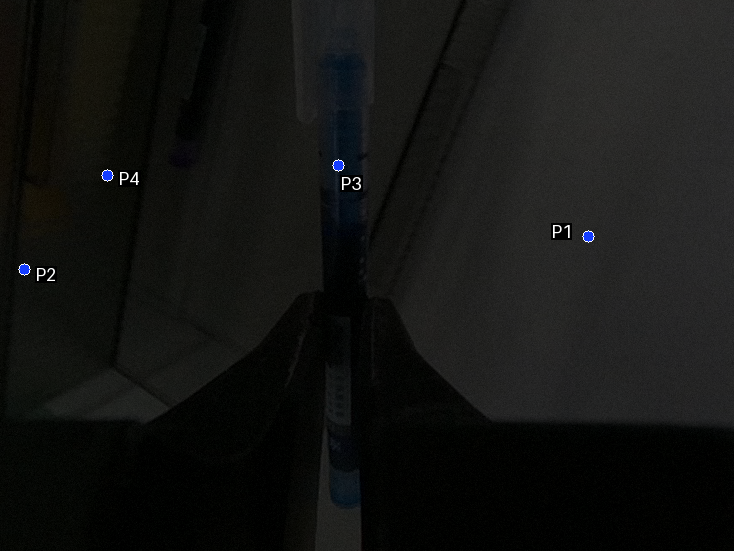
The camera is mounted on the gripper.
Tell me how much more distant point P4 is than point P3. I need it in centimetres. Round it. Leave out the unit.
8
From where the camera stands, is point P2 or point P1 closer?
point P2
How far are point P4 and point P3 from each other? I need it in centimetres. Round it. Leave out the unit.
11
